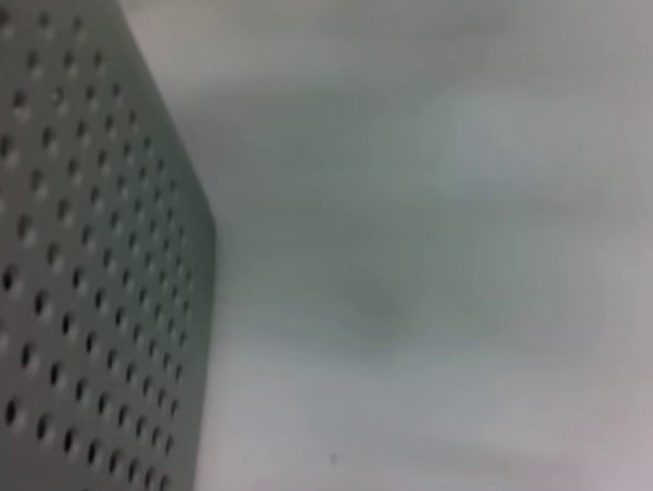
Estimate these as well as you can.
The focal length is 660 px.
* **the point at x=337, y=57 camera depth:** 289mm
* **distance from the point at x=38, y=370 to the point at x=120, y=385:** 34mm
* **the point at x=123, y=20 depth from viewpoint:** 167mm
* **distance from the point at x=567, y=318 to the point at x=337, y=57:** 147mm
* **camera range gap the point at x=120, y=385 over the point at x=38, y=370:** 32mm
